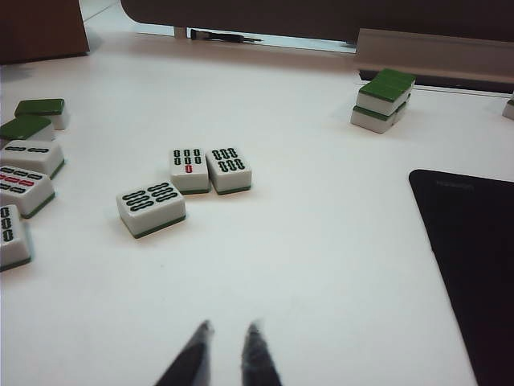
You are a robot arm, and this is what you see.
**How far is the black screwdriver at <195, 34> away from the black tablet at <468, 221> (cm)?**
Looks like 58.2 centimetres.

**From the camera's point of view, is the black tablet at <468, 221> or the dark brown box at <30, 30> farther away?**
My answer is the dark brown box.

